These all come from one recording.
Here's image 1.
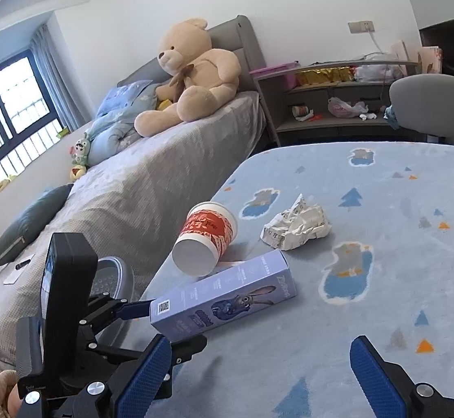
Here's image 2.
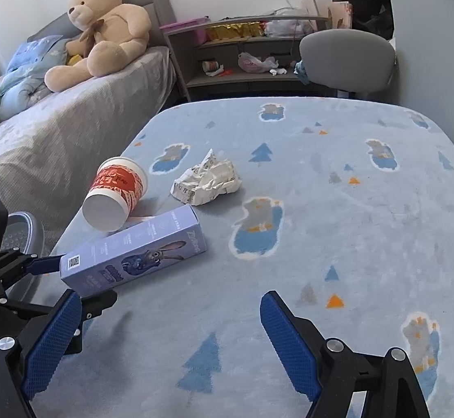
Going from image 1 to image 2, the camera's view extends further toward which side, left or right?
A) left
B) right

B

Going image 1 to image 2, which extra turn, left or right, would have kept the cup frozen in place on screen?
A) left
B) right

A

